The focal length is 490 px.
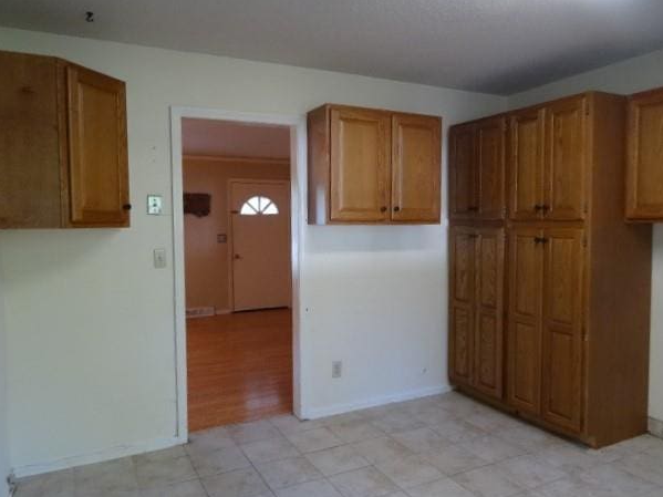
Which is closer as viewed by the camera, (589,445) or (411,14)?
(411,14)

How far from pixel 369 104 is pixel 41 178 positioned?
7.09 feet

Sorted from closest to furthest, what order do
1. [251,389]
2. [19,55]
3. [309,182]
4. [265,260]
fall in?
[19,55] < [309,182] < [251,389] < [265,260]

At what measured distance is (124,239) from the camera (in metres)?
2.81

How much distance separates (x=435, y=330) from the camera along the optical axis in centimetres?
382

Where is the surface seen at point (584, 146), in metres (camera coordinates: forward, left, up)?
(2.74, -1.42, 0.57)

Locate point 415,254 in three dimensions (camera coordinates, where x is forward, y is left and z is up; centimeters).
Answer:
(369, -63, -4)

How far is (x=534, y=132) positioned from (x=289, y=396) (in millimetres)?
2569

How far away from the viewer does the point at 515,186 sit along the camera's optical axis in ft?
10.4

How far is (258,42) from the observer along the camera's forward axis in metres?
2.78

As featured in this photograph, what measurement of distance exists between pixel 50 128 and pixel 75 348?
1.23 meters

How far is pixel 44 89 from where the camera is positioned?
2114 mm

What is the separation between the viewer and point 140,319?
2.87 metres

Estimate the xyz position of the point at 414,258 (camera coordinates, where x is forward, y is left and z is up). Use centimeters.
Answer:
(369, -63, -7)

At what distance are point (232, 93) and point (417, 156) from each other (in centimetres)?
127

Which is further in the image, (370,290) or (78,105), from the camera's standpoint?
(370,290)

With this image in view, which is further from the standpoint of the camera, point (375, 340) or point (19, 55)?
point (375, 340)

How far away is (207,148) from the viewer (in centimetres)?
636

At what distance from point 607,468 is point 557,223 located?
1.38 meters

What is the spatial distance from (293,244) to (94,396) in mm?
1495

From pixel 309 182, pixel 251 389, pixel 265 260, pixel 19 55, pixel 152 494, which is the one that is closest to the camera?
pixel 19 55

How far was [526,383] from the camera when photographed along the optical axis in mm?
3169

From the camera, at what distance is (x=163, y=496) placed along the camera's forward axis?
2.43m
